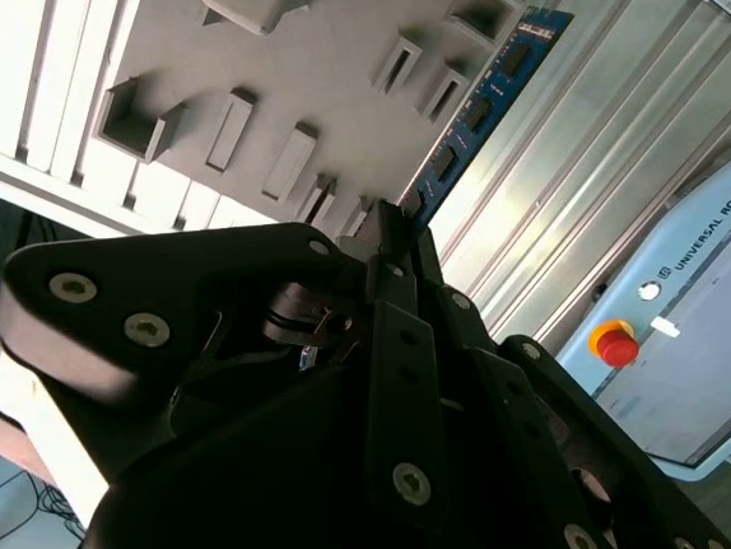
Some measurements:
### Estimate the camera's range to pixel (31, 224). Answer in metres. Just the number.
1.088

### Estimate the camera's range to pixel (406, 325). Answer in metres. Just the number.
0.101

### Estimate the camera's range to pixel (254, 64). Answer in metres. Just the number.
0.327

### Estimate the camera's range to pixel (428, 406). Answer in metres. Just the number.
0.083

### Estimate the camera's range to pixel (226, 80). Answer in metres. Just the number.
0.332

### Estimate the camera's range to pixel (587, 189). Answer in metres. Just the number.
0.382

